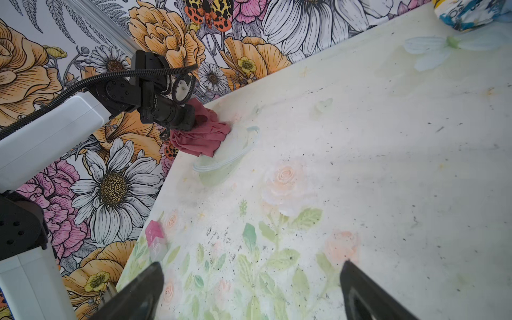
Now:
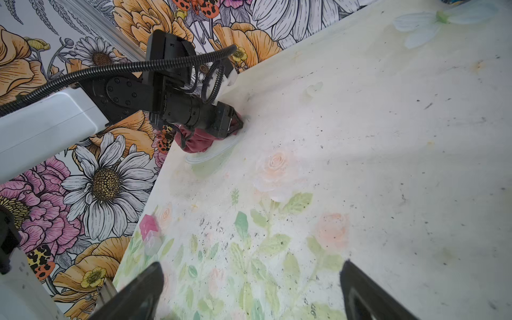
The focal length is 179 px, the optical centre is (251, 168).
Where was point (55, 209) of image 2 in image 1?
[63, 212]
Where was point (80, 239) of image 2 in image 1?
[85, 243]
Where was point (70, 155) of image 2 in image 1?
[80, 159]
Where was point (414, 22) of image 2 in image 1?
[424, 45]
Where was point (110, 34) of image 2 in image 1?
[124, 43]
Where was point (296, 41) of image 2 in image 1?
[305, 56]
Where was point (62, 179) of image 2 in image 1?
[72, 183]
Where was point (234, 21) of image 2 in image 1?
[245, 35]
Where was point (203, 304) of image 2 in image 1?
[209, 315]
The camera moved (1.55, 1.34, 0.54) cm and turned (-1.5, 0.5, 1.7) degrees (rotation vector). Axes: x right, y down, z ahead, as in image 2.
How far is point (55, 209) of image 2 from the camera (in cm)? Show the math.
Same point in image 1: (63, 212)
Lens distortion: small
Corrected for the turn = (63, 212) rotated by (1.5, -0.5, -1.7) degrees = (62, 213)
Shift in x = 62 - 55 = 7 px, too small to triangulate
Estimated depth: about 52.8 cm
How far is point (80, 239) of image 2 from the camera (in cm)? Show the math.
Same point in image 1: (85, 243)
Lens distortion: small
Corrected for the turn = (85, 243) rotated by (1.5, -0.5, -1.7) degrees = (86, 243)
Shift in x = 86 - 80 = 6 px, too small to triangulate
Estimated depth: about 56.7 cm
